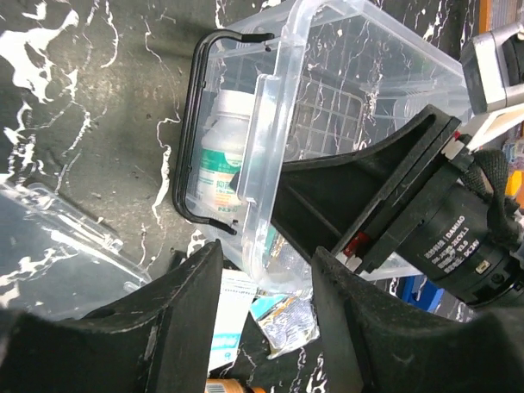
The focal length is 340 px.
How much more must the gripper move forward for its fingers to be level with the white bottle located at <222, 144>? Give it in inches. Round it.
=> 4 inches
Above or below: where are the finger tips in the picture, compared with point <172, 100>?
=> below
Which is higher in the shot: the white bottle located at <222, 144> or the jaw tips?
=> the white bottle located at <222, 144>
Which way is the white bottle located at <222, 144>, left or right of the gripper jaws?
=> left
